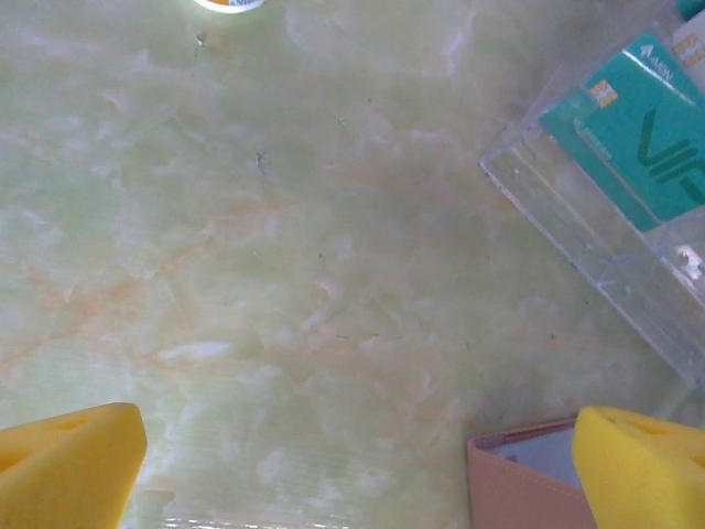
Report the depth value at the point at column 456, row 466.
roughly 22.1 centimetres

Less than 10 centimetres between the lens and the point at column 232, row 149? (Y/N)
N

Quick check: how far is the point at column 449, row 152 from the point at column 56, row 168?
roughly 18.3 centimetres

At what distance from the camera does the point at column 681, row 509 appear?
roughly 6.4 centimetres

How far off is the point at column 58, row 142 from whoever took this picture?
roughly 18.0 centimetres

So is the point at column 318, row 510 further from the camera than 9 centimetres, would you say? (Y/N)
Y

